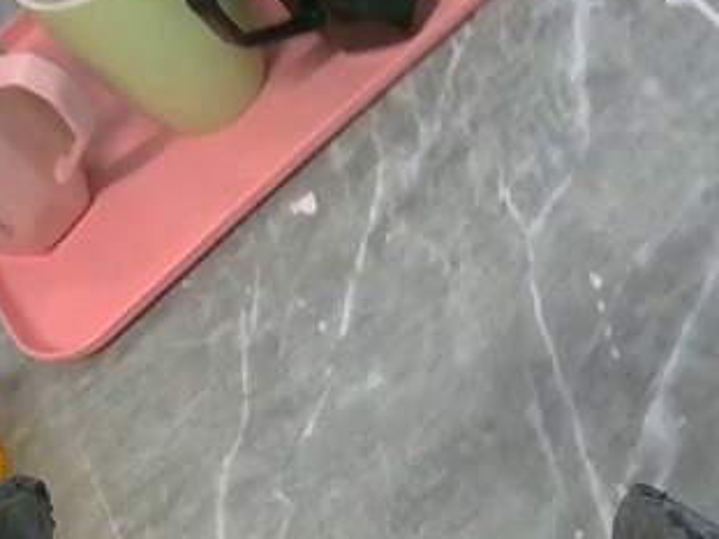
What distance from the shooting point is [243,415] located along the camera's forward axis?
40.2cm

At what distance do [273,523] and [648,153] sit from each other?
202mm

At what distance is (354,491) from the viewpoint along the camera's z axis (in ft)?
1.205

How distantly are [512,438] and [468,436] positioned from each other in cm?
1.7

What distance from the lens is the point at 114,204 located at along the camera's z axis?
0.485 metres

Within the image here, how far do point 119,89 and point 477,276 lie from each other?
179 millimetres

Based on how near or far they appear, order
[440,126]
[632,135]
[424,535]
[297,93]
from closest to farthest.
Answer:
1. [424,535]
2. [632,135]
3. [440,126]
4. [297,93]

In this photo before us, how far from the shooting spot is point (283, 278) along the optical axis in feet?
1.404

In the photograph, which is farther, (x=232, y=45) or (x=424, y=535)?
(x=232, y=45)

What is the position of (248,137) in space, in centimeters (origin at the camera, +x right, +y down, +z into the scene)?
(-5.1, -6.0, 47.1)

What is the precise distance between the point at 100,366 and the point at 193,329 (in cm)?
4.8

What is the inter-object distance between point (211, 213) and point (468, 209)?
121mm

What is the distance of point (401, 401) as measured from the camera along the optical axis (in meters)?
0.378

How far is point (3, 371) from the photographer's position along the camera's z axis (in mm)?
465

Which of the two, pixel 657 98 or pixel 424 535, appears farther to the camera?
pixel 657 98

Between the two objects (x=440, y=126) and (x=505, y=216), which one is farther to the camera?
(x=440, y=126)

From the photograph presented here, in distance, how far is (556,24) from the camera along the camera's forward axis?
1.440ft

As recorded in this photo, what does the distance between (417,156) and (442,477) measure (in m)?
0.144

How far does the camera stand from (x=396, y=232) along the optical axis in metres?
0.418

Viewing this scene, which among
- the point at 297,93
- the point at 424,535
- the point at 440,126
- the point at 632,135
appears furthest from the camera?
the point at 297,93

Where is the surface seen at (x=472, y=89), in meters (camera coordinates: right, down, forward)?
(0.049, -0.076, 0.438)

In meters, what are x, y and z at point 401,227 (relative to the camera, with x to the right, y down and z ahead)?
(0.017, -0.016, 0.417)

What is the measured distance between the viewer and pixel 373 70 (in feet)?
1.509
